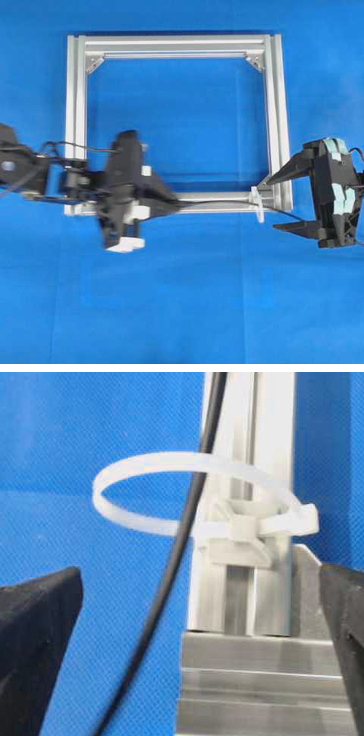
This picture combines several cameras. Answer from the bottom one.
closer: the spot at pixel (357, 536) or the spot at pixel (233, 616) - The spot at pixel (233, 616).
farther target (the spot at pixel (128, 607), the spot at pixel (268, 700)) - The spot at pixel (128, 607).
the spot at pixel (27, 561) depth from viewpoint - 22.8 cm.
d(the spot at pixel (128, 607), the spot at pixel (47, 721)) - 4.4 cm.
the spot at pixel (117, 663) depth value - 21.5 cm.
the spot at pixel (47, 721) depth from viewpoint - 21.2 cm.
